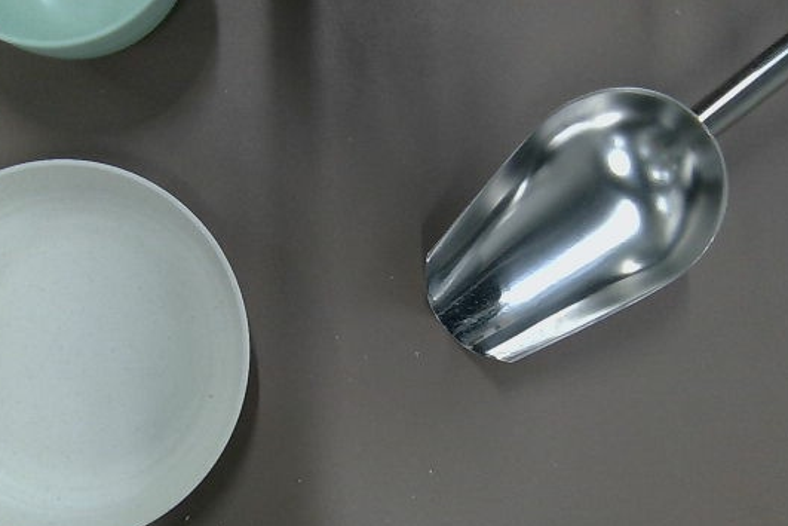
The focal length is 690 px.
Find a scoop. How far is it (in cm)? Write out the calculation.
Location: (606, 205)
Opposite edges: (586, 96), (676, 277)
Span in pixels = sqrt((676 - 586)^2 + (277 - 96)^2) = 202 px
True span: about 9.8 cm
Depth = focal length * true span / span in pixels = 690 * 9.8 / 202 = 33.5 cm
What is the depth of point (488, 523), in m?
0.366
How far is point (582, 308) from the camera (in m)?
0.342
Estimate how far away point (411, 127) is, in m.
0.371
